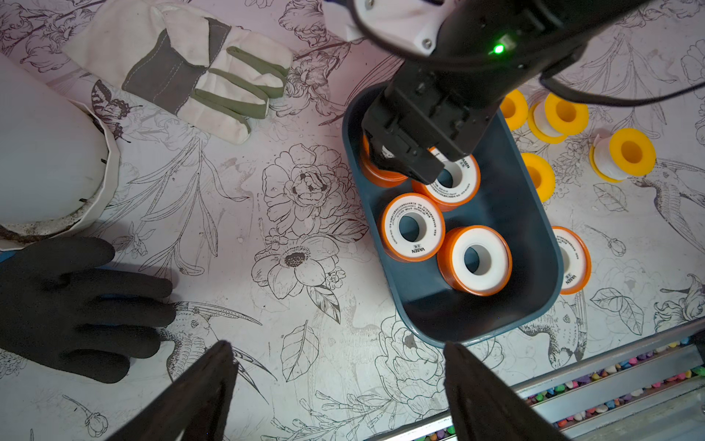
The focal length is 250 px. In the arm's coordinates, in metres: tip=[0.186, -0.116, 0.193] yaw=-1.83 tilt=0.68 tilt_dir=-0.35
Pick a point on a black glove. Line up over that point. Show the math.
Black glove: pixel (76, 305)
Spot straight below the gripper: (331, 301)
Error right in the image ≈ -0.247 m
Error up in the image ≈ 0.001 m
Image right, in the arm's axes = (cos(yaw), sin(yaw)) = (cos(-1.83), sin(-1.83)) = (-0.256, -0.967)
Image up, in the arm's axes = (-sin(yaw), cos(yaw)) = (0.967, -0.256)
Move = error right × image right + error up × image up = -0.247 × (-0.256, -0.967) + 0.001 × (0.967, -0.256) = (0.064, 0.239) m
Goal = tip + move = (0.186, -0.116) + (0.064, 0.239) = (0.250, 0.123) m
Distance to move = √(0.064² + 0.239²) = 0.247 m
Lined up before the move (within 0.02 m)? 0.247 ≥ 0.02, so no
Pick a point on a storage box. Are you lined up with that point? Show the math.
Storage box: pixel (507, 199)
Spot straight below the gripper: (331, 301)
Error right in the image ≈ 0.189 m
Error up in the image ≈ 0.101 m
Image right, in the arm's axes = (cos(yaw), sin(yaw)) = (cos(-1.83), sin(-1.83)) = (-0.256, -0.967)
Image up, in the arm's axes = (-sin(yaw), cos(yaw)) = (0.967, -0.256)
Move = error right × image right + error up × image up = 0.189 × (-0.256, -0.967) + 0.101 × (0.967, -0.256) = (0.049, -0.209) m
Goal = tip + move = (0.186, -0.116) + (0.049, -0.209) = (0.235, -0.325) m
Distance to move = √(0.049² + (-0.209)²) = 0.215 m
Lined up (within 0.02 m)? 0.215 ≥ 0.02, so no
